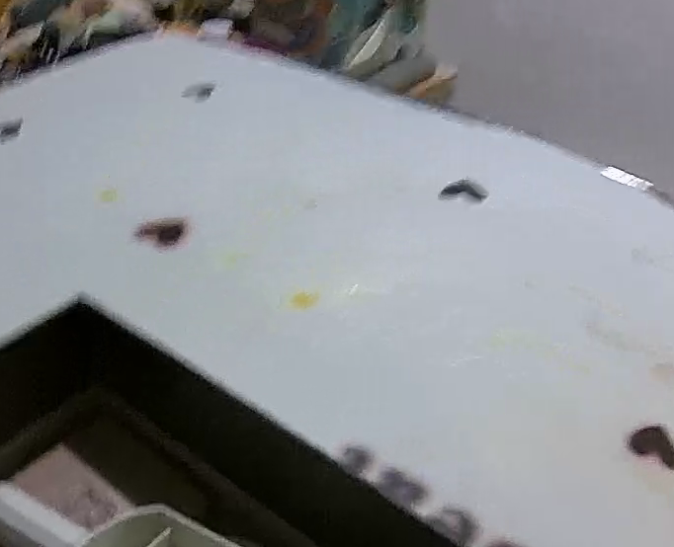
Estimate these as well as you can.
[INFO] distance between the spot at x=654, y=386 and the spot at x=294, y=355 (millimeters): 184
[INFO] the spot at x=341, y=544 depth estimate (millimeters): 222
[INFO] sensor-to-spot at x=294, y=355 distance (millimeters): 346
